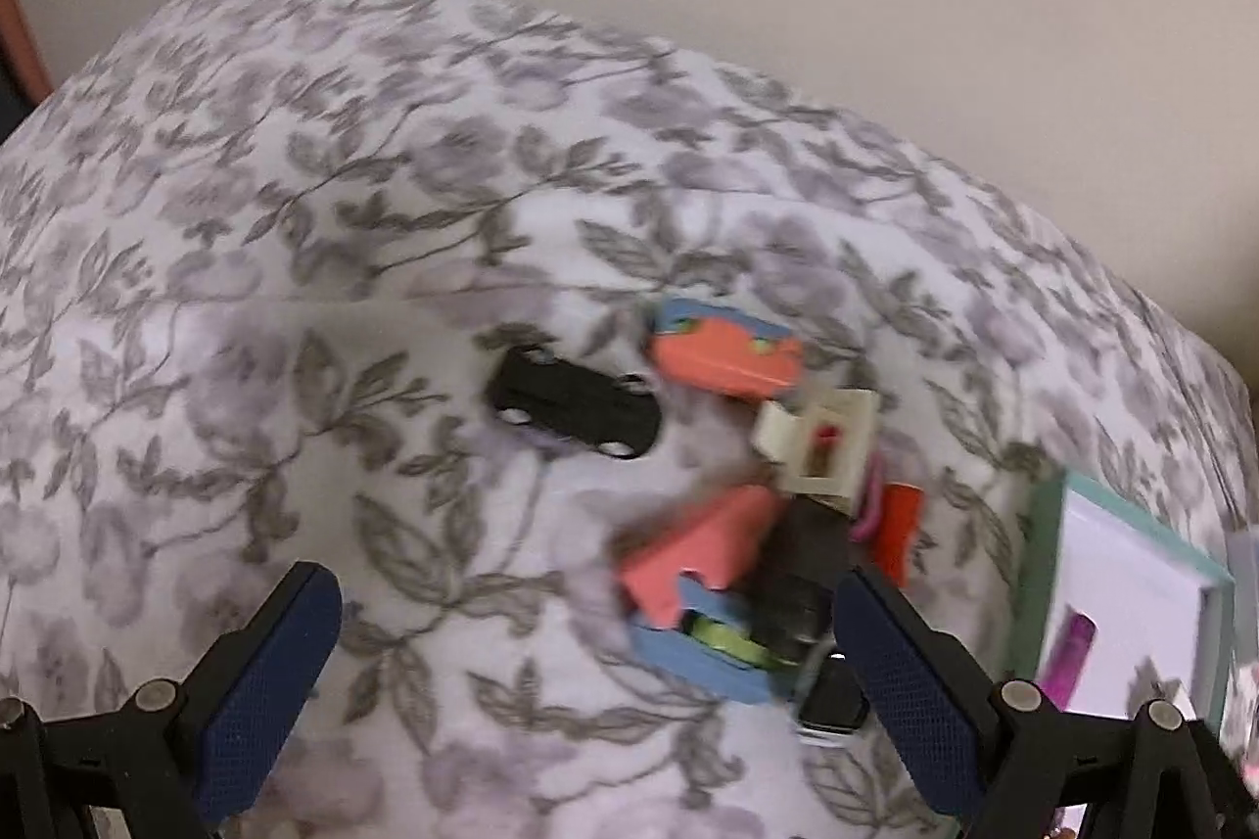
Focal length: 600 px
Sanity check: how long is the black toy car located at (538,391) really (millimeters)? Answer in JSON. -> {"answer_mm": 73}
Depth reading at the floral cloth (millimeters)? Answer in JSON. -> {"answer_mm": 271}
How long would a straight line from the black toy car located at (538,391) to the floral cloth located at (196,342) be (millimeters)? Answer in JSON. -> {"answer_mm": 190}
